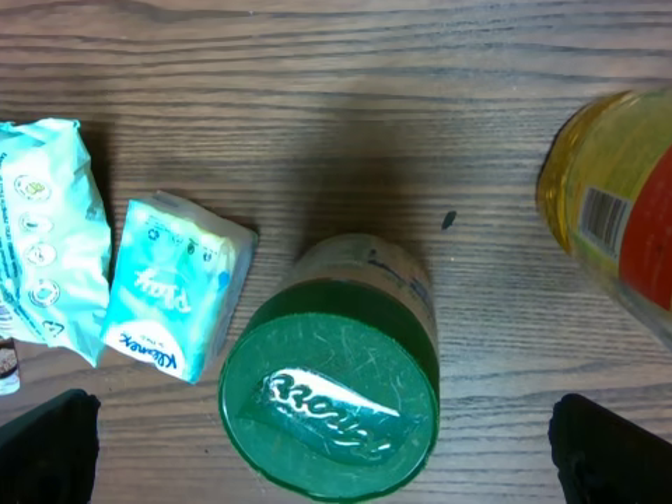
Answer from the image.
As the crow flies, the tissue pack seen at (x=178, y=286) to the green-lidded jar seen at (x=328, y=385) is 3.8in.
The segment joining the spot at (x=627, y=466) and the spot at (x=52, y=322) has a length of 8.8in.
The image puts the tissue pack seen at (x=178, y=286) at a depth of 7.6in.
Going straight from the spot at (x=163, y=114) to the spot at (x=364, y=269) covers 4.7in.
